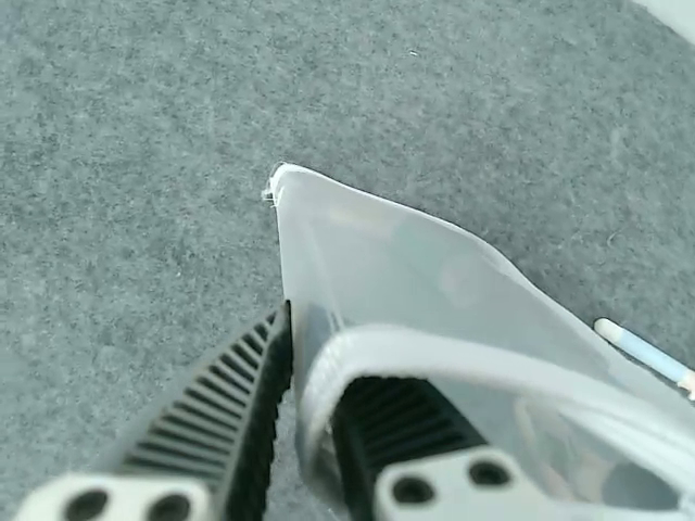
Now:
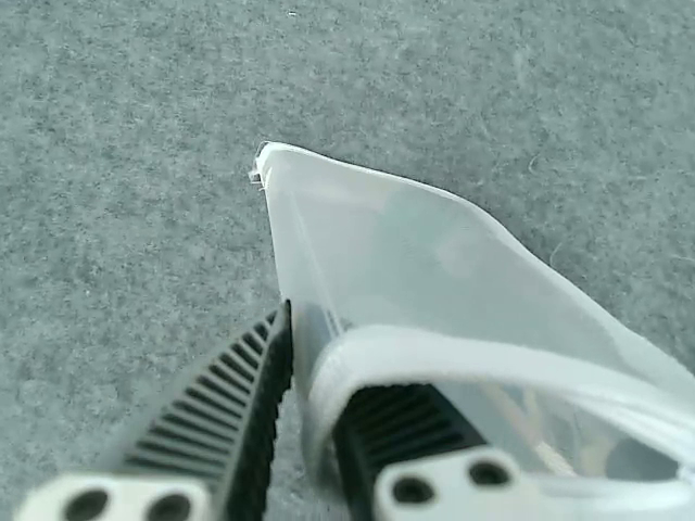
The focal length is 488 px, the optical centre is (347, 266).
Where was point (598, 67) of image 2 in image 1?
[691, 159]
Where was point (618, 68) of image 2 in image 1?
out of view
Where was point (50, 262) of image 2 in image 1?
[150, 234]
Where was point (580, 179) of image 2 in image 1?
[656, 261]
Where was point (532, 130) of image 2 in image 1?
[619, 205]
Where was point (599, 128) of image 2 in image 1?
[682, 217]
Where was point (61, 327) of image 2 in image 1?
[147, 298]
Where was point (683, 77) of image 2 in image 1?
out of view
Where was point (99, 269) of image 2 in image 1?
[193, 251]
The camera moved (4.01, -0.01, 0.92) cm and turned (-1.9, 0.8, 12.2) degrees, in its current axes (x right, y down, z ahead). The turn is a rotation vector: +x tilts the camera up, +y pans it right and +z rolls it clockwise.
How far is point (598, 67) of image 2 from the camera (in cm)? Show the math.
Match in image 1: (691, 159)
Lens distortion: small
Corrected for the turn = (691, 159) rotated by (1.9, -0.8, -12.2) degrees = (652, 73)
Parallax in x = 652 - 598 = 54 px
Pixels from centre = 652 - 347 = 305 px
Depth = (focal length × move right - pixels from centre × move ahead) / parallax = (488 × 4.01 - 305 × 0.92) / 54 = (1956.88 - 280.6) / 54 = 1676.28 / 54 = 31.0 cm
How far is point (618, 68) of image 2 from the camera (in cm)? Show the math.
Match in image 1: out of view, so can't triangulate
Estimated depth ≈ 31.3 cm
